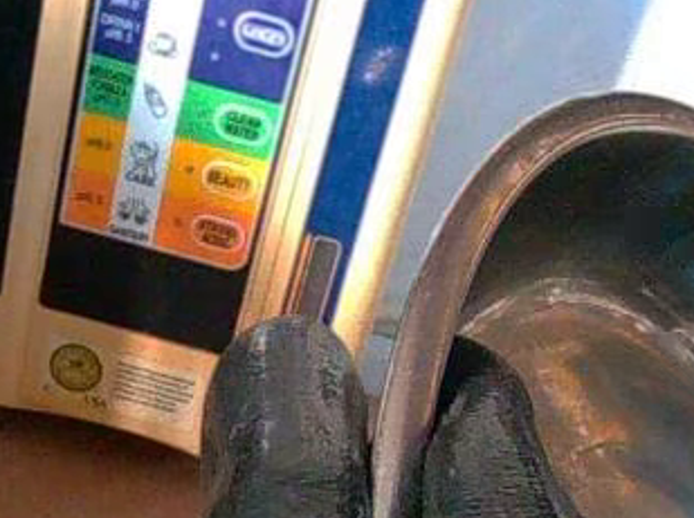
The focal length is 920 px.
Check which of point [113, 158] and point [582, 234] is farther from the camera.
=> point [113, 158]
What's the distance to point [281, 196] from the camera position?
=> 309 mm
If I drew a straight line from point [165, 61] to point [113, 158], how long would it be?
=> 36 mm
Estimate depth: point [102, 328].
=> 320 mm
